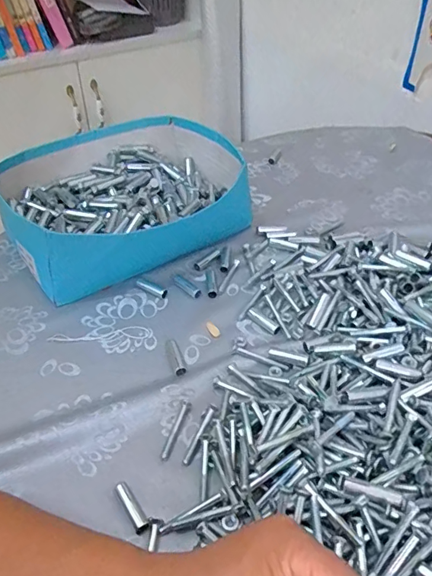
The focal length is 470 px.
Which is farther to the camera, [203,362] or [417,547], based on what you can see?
[203,362]

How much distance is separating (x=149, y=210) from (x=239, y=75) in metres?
0.927

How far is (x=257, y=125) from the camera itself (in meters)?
1.332

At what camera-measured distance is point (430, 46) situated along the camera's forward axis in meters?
0.825

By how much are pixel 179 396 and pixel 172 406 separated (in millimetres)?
12

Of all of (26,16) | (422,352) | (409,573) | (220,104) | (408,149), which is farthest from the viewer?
(220,104)

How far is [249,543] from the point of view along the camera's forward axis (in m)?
0.244

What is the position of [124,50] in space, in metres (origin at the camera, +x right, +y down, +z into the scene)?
(-0.235, -0.605, 1.208)

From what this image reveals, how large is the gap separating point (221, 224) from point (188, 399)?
24.0 cm

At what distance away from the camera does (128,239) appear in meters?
0.491

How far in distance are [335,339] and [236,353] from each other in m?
0.101

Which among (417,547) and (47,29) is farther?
(47,29)

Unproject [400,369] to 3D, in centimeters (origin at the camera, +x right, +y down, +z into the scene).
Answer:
(16.5, 7.3, 42.9)

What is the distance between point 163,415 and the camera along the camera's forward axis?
1.364 ft

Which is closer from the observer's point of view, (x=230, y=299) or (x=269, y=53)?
(x=230, y=299)

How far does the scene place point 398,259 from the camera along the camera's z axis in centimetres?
53.3

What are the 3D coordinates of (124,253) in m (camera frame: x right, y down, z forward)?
(-0.099, -0.037, 0.508)

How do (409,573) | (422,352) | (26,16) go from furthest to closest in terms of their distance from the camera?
(26,16) → (422,352) → (409,573)

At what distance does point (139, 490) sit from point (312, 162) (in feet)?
1.909

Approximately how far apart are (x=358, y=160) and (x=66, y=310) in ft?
1.700

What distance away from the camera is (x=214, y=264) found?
0.576m

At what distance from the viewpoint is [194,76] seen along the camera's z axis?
130.3 cm

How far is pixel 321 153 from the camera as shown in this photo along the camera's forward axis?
0.786 meters
